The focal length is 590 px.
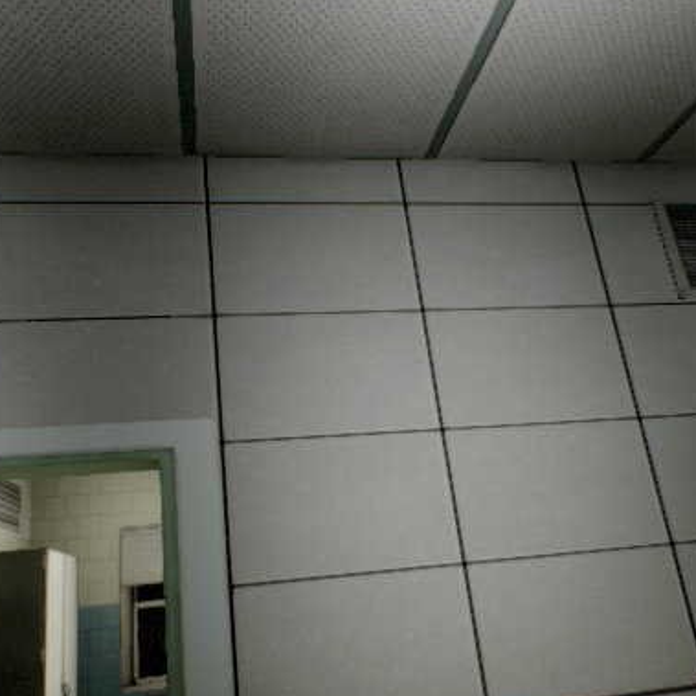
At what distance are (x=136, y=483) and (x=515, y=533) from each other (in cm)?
549

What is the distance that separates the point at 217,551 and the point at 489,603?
952 mm

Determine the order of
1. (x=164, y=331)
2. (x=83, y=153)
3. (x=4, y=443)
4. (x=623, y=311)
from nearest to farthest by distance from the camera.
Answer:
(x=4, y=443) < (x=164, y=331) < (x=83, y=153) < (x=623, y=311)

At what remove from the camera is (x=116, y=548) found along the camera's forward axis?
6222 millimetres

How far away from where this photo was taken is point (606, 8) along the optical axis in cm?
214

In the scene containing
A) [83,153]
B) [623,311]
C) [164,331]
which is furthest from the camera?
[623,311]

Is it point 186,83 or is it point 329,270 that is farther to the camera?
point 329,270

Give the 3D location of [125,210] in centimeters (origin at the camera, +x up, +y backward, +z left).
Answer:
(52, -229, 87)

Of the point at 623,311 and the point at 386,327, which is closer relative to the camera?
the point at 386,327

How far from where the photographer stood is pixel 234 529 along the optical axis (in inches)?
74.5

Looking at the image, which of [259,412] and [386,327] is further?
[386,327]

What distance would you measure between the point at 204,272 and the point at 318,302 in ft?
1.47

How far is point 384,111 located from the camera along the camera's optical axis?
2.38m

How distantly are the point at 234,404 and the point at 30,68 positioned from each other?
1276 millimetres

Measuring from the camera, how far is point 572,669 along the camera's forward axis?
77.0 inches

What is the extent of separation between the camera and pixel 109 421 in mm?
1946

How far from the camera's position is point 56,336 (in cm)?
202

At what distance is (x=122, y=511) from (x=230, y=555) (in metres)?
5.19

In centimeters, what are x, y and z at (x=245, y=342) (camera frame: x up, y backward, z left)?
(1, -217, 39)

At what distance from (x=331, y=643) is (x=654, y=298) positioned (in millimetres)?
1955

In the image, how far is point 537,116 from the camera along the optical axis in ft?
8.34

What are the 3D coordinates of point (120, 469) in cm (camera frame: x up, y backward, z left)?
(-44, -201, 82)

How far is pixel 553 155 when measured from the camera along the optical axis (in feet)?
9.11
